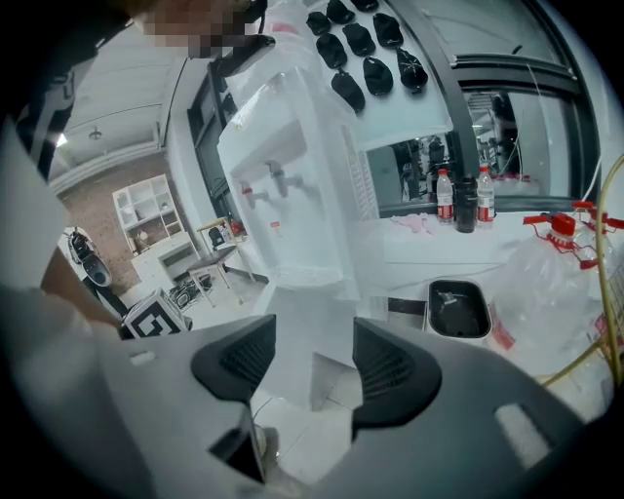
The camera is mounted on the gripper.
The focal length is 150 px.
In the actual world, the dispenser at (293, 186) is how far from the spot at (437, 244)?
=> approximately 0.51 m
